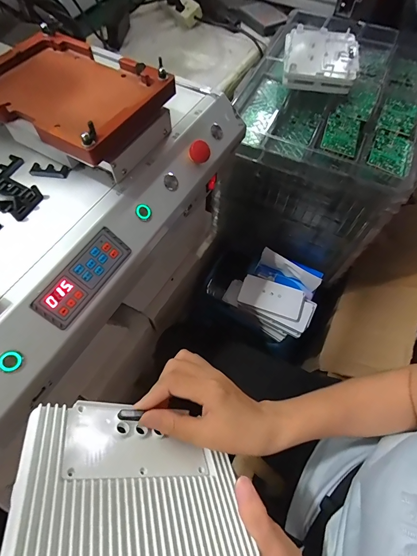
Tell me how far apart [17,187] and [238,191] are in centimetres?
43.6

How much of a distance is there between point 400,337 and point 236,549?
2.088ft

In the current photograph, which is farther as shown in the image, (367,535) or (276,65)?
(276,65)

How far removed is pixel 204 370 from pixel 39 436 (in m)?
0.152

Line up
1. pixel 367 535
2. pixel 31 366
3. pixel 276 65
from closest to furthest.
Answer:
pixel 367 535 < pixel 31 366 < pixel 276 65

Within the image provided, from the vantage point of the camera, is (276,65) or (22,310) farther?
(276,65)

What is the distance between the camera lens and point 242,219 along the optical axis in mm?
726

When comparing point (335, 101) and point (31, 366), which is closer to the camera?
point (31, 366)

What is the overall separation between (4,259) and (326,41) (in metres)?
0.692

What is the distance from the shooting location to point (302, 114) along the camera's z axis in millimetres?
609

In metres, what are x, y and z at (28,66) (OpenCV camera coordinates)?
(-0.236, -0.278, 0.396)

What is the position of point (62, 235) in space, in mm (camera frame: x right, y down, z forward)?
(-164, -47, 338)

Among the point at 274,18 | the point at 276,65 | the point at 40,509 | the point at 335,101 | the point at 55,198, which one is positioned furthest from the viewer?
the point at 274,18

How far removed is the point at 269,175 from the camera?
597mm

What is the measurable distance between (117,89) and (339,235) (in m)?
0.503

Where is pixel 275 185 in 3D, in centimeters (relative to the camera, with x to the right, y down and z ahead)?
(13.6, -18.8, 60.9)

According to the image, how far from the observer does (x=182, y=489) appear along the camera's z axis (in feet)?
0.842

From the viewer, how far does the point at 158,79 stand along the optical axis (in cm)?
36.5

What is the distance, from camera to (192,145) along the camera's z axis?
0.406 meters

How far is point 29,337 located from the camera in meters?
0.299

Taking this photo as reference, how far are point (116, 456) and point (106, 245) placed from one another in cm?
21.2

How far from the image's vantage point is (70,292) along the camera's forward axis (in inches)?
12.64

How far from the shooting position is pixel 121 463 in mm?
253
